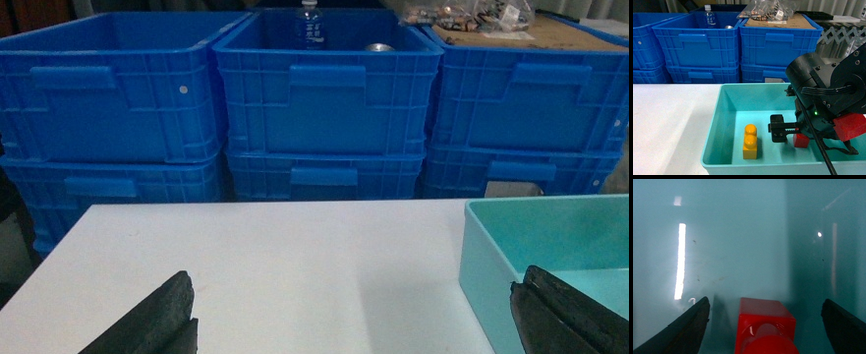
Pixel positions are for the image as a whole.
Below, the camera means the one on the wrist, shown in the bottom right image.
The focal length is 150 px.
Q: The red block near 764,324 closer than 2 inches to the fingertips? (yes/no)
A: yes
